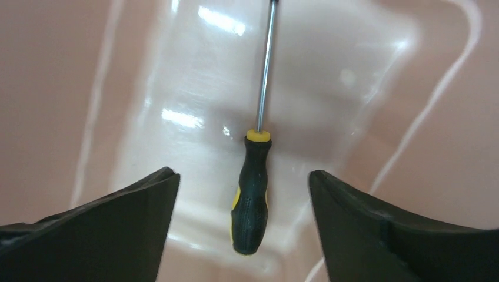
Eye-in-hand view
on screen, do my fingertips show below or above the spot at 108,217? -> above
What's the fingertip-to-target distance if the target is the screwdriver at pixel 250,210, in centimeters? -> 6 cm
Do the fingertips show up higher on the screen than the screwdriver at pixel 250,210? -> yes
